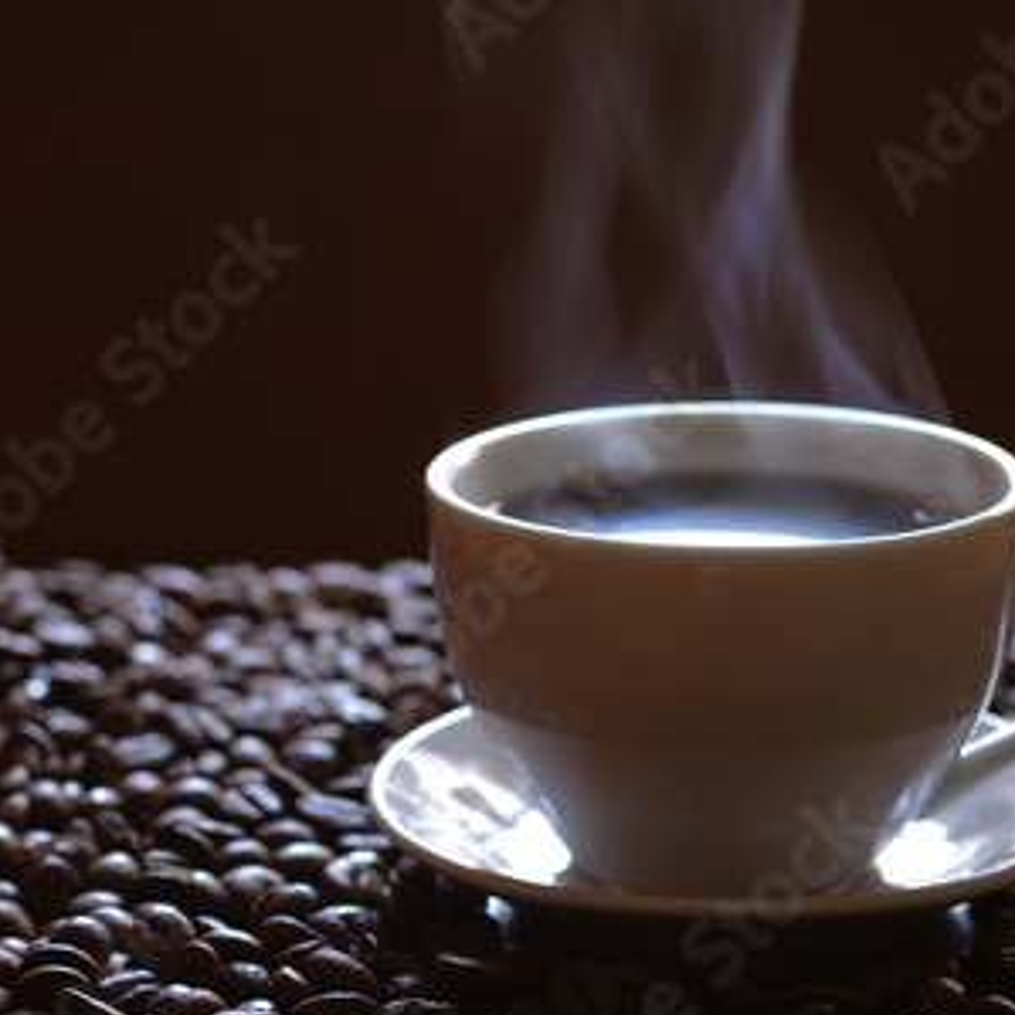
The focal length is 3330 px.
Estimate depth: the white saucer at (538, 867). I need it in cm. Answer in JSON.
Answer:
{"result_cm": 48.0}
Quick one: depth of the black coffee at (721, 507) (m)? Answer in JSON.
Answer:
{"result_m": 0.492}
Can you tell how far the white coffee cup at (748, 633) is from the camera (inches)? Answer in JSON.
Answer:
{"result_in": 17.4}
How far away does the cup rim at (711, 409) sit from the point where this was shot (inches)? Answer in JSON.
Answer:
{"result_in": 19.7}
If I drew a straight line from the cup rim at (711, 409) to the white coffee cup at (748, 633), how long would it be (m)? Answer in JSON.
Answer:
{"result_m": 0.067}
